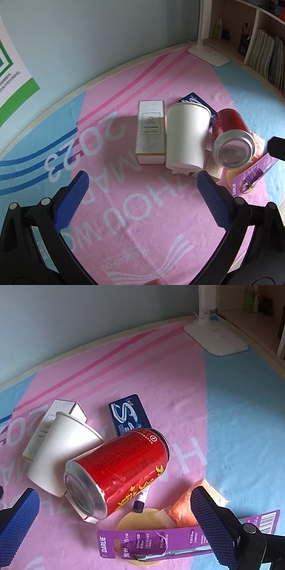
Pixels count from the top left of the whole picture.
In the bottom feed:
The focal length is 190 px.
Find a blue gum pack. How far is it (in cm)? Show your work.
Location: (129, 418)
Edge pixels: (112, 421), (144, 410)
Apparent size = √((144 - 112)² + (421 - 410)²) = 34 px
Actual size ≈ 4.9 cm
Distance from the camera = focal length × actual size / apparent size = 190 × 4.9 / 34 = 27.4 cm
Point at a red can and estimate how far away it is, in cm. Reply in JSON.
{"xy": [121, 474], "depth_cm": 16.0}
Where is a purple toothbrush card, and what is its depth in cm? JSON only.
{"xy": [174, 540], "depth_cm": 17.2}
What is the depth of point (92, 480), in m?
0.147
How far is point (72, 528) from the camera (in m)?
0.231
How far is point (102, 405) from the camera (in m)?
0.327
